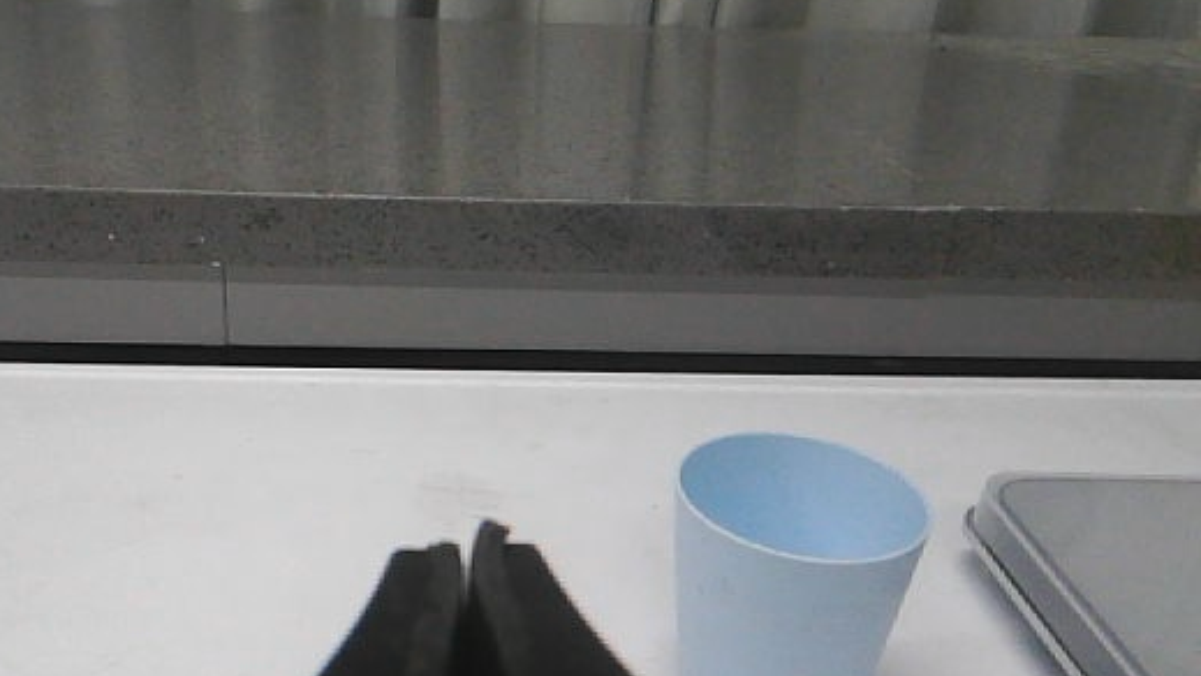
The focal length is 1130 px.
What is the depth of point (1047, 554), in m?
0.404
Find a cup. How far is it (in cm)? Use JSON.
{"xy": [797, 586], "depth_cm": 32.1}
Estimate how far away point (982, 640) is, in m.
0.415
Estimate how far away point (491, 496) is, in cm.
49.3
